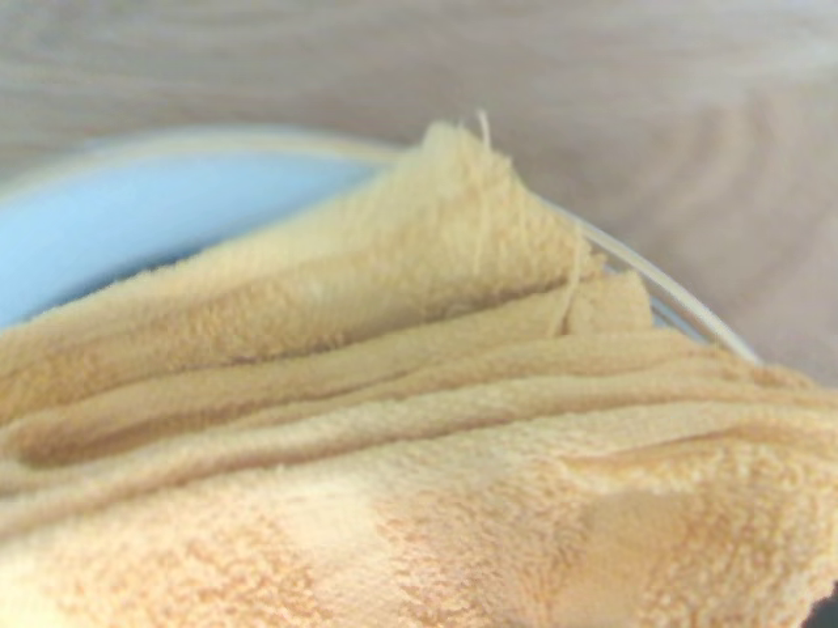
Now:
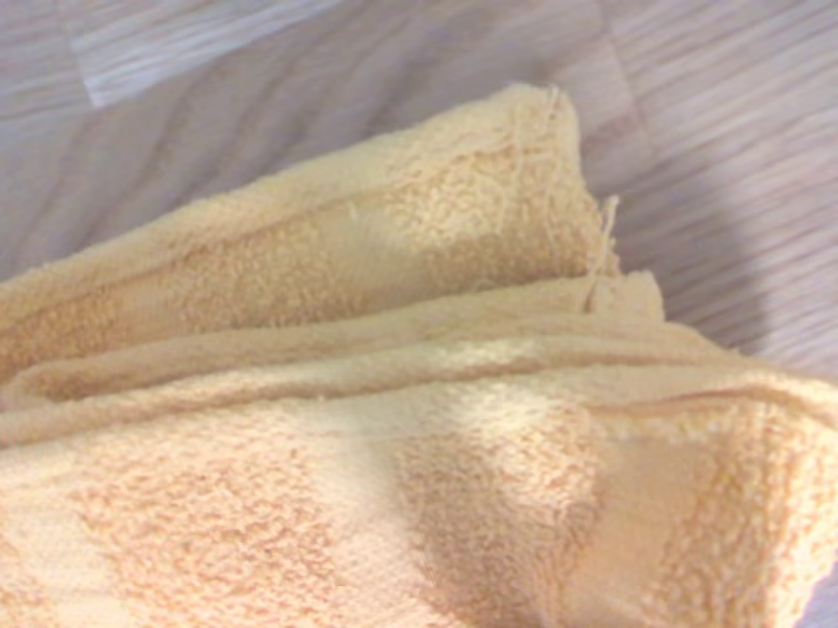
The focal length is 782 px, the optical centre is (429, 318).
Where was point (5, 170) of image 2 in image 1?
out of view
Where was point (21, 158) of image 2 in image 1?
out of view
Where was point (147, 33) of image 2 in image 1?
out of view
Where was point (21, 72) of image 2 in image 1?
out of view
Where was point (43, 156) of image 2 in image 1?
out of view
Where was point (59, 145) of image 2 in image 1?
out of view
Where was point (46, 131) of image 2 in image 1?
out of view
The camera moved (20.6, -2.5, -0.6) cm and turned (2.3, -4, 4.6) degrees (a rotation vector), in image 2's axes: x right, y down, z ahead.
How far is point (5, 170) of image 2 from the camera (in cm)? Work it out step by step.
In image 1: out of view, so can't triangulate
Estimated depth ≈ 16.9 cm
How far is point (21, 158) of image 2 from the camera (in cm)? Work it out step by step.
In image 1: out of view, so can't triangulate
Estimated depth ≈ 16.8 cm
